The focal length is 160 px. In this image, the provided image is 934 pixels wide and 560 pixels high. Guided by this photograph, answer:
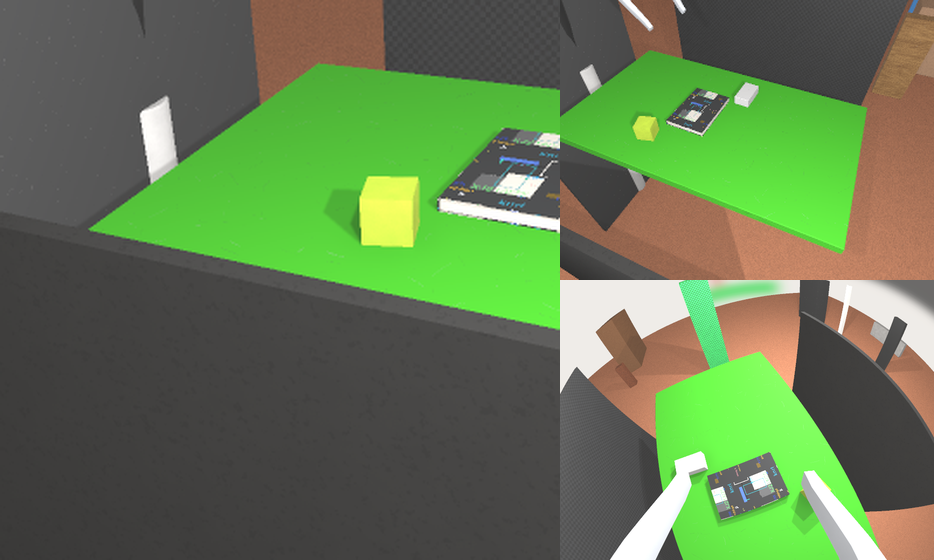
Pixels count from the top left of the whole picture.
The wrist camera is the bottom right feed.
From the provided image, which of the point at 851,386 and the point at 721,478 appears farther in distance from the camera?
the point at 851,386

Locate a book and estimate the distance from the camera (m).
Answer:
(747, 485), 0.388 m

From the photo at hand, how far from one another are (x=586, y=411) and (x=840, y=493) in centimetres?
93.5

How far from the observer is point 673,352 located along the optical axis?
7.801 ft

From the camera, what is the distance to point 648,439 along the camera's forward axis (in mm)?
837

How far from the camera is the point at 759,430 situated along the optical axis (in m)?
0.485

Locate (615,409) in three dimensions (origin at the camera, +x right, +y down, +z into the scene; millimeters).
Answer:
(-665, -51, 584)

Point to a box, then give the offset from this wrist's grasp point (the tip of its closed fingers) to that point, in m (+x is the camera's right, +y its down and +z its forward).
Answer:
[691, 463], offset (-0.162, 0.080, 0.307)

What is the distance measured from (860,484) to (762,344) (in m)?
2.112

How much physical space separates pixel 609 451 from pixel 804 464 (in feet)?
2.448

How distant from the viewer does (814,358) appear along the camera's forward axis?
672 mm

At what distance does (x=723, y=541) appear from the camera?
1.068 ft

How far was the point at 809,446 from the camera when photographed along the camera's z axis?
436 millimetres

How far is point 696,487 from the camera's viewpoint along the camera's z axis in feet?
1.360

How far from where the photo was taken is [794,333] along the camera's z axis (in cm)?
219.7

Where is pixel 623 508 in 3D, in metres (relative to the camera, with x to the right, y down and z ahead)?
(-0.486, 0.348, 0.406)

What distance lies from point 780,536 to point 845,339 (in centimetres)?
66.6

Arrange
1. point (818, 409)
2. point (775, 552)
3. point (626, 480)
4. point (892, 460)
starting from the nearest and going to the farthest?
point (775, 552) < point (892, 460) < point (626, 480) < point (818, 409)
